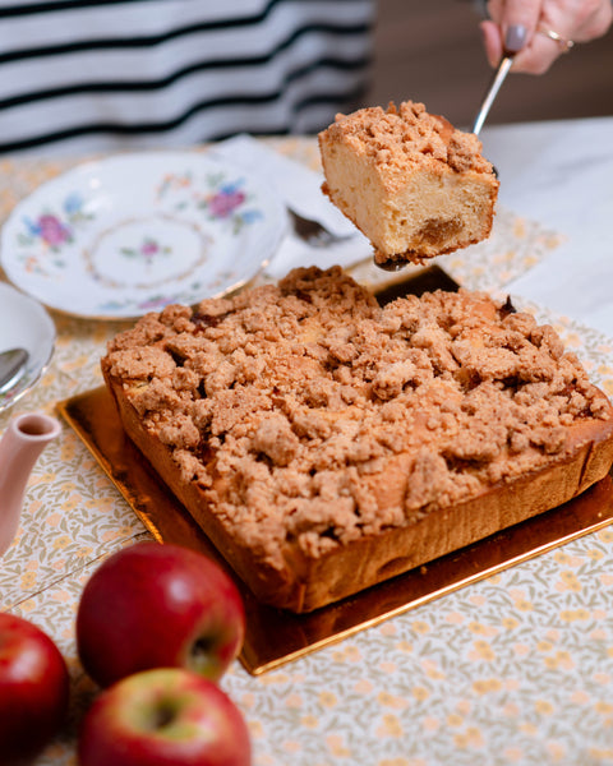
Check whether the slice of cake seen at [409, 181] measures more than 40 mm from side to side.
yes
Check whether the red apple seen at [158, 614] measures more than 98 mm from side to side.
no
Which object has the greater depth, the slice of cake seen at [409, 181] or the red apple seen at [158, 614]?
slice of cake
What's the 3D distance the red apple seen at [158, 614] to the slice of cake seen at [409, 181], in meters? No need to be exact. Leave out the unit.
0.24
